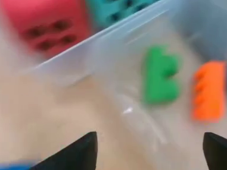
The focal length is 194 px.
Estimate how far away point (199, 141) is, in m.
0.242
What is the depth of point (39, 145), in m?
0.241
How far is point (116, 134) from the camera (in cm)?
24.4
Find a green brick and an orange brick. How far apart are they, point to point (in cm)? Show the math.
Green brick: pixel (161, 75), depth ≈ 23.8 cm
Orange brick: pixel (209, 90), depth ≈ 23.6 cm
Difference across the image ≈ 6.3 cm
Depth difference = 23.8 - 23.6 = 0.2 cm
Distance = √(difference across the image² + depth difference²) = √(6.3² + 0.2²) = 6.3 cm
